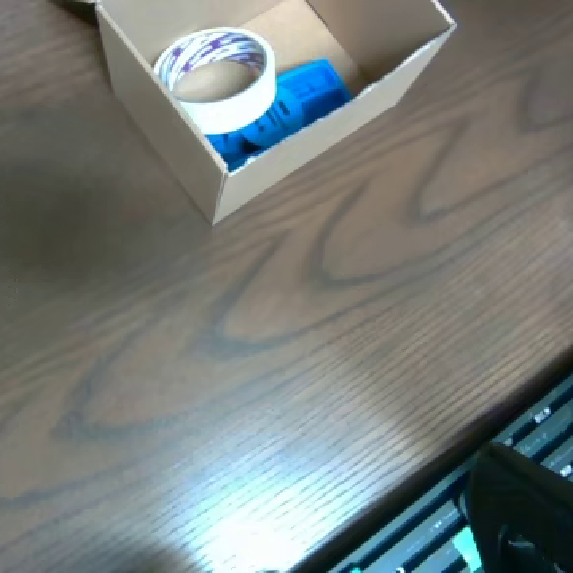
Operator: Should a helper move the box @ (379, 37) left or right, as seen here, to put it in line with the gripper?
Robot: left
Operator: Down or up — which way should the gripper shift in the frame to retreat from the box @ (379, 37)?
Robot: down
Operator: Please state how far the box @ (379, 37) has to travel left/right, up/down and forward/back, in directions relative to the camera, to get to the tape roll @ (217, 45). Report lengths in metres.
Robot: 0.125 meters to the left, then 0.003 meters down, then 0.008 meters forward
